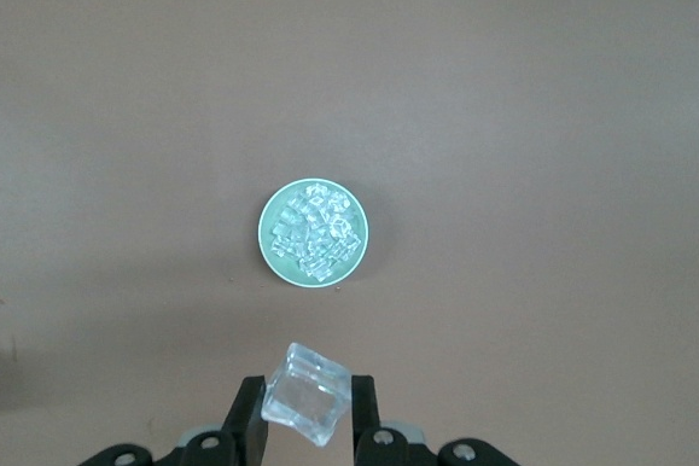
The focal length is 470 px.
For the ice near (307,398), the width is 30 millimetres.
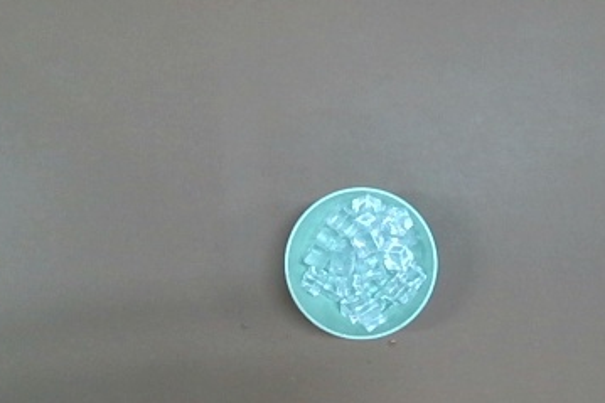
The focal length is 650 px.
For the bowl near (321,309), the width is 137 millimetres.
